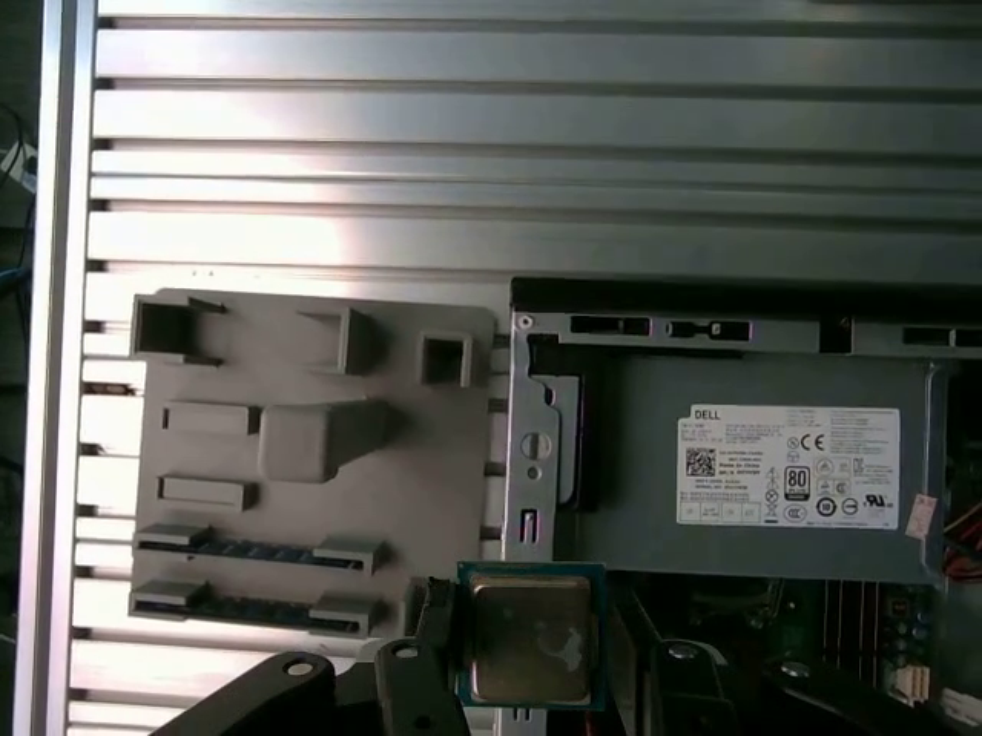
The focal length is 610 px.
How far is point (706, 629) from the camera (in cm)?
35.0
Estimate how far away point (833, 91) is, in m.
0.37
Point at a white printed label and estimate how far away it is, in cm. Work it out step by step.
Pixel: (758, 466)
Edge pixels: (679, 464), (898, 469)
Size in pixels = sqrt((898 - 679)^2 + (469 - 464)^2) = 219 px
Physical size ≈ 7.7 cm
Distance from the camera = focal length * physical size / size in pixels = 610 * 7.7 / 219 = 21.4 cm
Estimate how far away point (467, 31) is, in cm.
38.0
